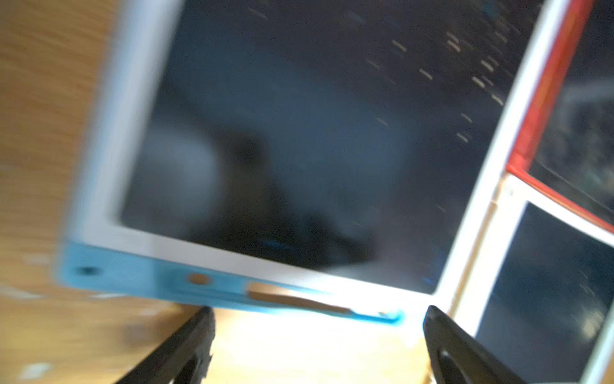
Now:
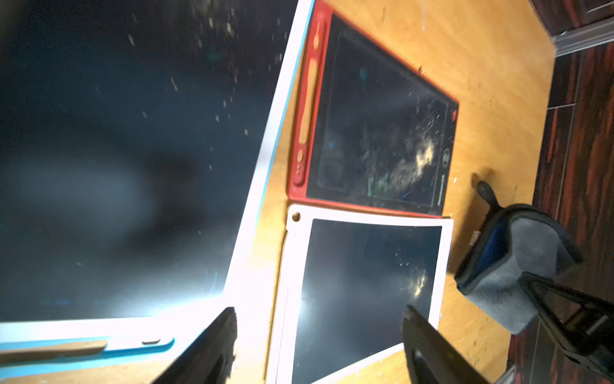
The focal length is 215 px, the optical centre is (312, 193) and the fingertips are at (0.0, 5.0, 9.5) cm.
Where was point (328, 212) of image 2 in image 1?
[539, 198]
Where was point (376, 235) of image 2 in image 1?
[573, 243]
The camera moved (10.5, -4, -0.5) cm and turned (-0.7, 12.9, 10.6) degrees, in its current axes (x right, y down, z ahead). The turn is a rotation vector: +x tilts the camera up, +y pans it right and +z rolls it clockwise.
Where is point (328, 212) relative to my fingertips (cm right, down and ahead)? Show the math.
In image 1: (539, 198)
Lens distortion: small
Corrected for the turn = (539, 198) rotated by (0.7, -12.9, -10.6) degrees = (453, 164)
Disparity in x = 453 - 328 = 125 px
Pixels from centre = 453 - 312 = 141 px
Depth = (focal length * move right - pixels from centre * move ahead) / disparity = (215 * 10.5 - 141 * (-0.5)) / 125 = (2257.5 - (-70.5)) / 125 = 2328 / 125 = 18.6 cm
Right of the camera = (x - centre x) * depth / focal length = (328 - 312) * 18.6 / 215 = 1.4 cm
Down from the camera = (y - centre y) * depth / focal length = (212 - 193) * 18.6 / 215 = 1.6 cm
From the fingertips = (right, down, depth) - fingertips = (1.4, 1.6, 18.6) - (0.0, 5.0, 9.5) = (1.4, -3.4, 9.1) cm
Between the fingers? no
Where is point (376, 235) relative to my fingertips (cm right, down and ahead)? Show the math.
In image 1: (573, 243)
Lens distortion: small
Corrected for the turn = (573, 243) rotated by (0.7, -12.9, -10.6) degrees = (481, 195)
Disparity in x = 481 - 376 = 105 px
Pixels from centre = 481 - 312 = 169 px
Depth = (focal length * move right - pixels from centre * move ahead) / disparity = (215 * 10.5 - 169 * (-0.5)) / 105 = (2257.5 - (-84.5)) / 105 = 2342 / 105 = 22.3 cm
Right of the camera: about 6.6 cm
Down from the camera: about 4.1 cm
From the fingertips = (right, down, depth) - fingertips = (6.6, 4.1, 22.3) - (0.0, 5.0, 9.5) = (6.6, -0.9, 12.8) cm
Between the fingers? no
